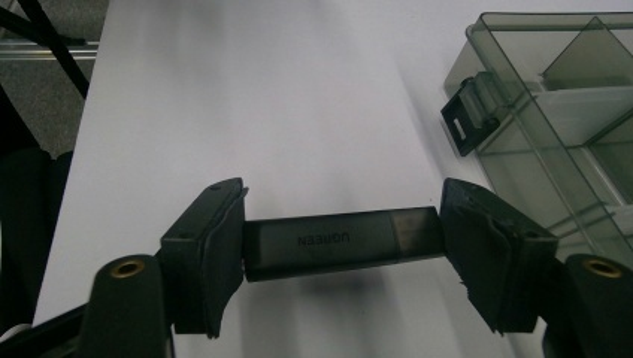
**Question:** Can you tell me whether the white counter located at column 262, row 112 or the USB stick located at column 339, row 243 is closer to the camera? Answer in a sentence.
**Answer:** Weighing the white counter located at column 262, row 112 against the USB stick located at column 339, row 243 for camera distance, the nearer is the USB stick.

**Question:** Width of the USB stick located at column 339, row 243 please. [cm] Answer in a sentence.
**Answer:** From the image, the width of the USB stick located at column 339, row 243 is estimated at 1.5cm.

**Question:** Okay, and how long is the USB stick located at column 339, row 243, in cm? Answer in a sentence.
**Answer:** Measured end to end, the USB stick located at column 339, row 243 is approximately 5.4cm.

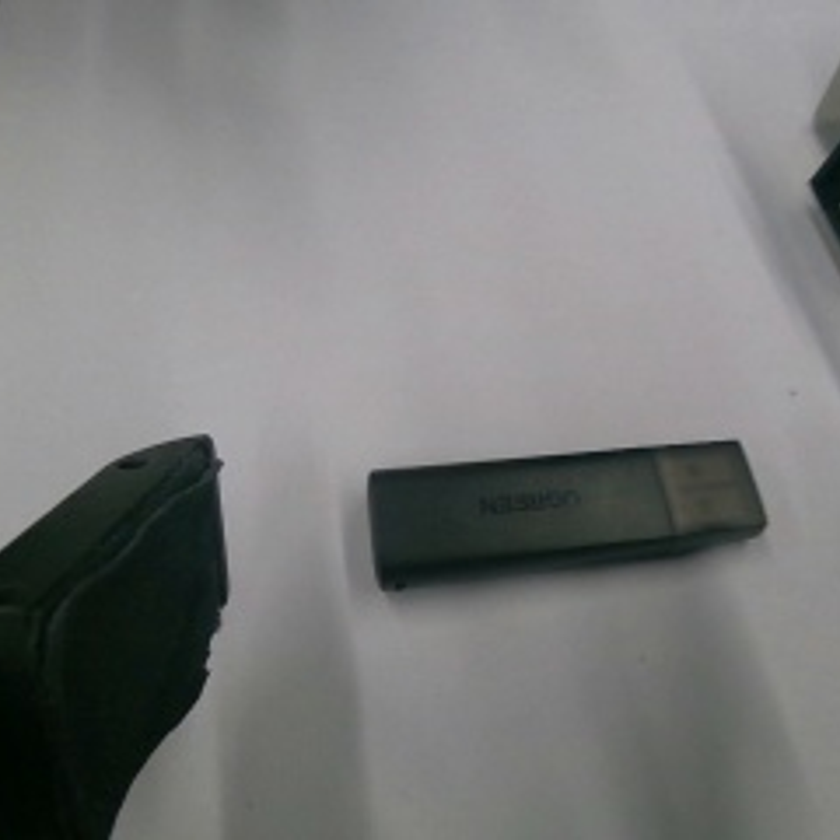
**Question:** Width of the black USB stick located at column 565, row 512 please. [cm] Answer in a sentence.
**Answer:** From the image, the width of the black USB stick located at column 565, row 512 is estimated at 1.6cm.

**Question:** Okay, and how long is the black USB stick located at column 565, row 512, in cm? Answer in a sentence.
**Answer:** Measured end to end, the black USB stick located at column 565, row 512 is approximately 6.0cm.

